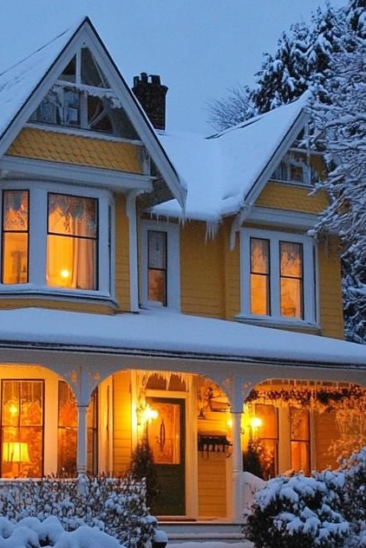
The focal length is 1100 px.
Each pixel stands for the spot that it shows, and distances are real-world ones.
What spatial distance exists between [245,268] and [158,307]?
2284 mm

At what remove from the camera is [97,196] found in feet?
70.9

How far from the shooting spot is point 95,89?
21.7 metres

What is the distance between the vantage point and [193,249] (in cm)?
2421

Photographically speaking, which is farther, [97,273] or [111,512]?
[97,273]

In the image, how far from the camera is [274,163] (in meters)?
24.4

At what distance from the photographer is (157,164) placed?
2175 cm

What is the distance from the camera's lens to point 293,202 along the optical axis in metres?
25.1

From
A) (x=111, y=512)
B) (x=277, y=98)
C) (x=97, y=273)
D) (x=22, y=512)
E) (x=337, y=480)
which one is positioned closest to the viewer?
(x=22, y=512)

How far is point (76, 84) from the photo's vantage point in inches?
848

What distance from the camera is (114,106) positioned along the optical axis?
71.7 feet

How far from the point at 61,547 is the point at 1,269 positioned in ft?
39.7

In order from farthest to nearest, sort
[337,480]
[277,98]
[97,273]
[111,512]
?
[277,98] → [97,273] → [337,480] → [111,512]

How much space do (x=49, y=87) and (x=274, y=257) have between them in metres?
6.84

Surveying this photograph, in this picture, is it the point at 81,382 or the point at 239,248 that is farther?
the point at 239,248

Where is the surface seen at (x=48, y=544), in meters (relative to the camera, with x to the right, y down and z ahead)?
(-1.15, 2.31, 9.27)

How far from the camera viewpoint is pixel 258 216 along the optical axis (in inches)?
964

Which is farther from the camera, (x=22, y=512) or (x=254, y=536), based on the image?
(x=254, y=536)

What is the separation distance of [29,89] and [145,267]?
4.82 m

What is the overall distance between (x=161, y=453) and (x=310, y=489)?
5.79 m

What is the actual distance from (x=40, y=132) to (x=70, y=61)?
1.68 metres

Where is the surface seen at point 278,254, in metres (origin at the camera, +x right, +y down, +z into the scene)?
(2.13, -0.42, 24.84)

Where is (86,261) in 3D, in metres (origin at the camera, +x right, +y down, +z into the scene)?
(-1.89, -0.24, 21.53)
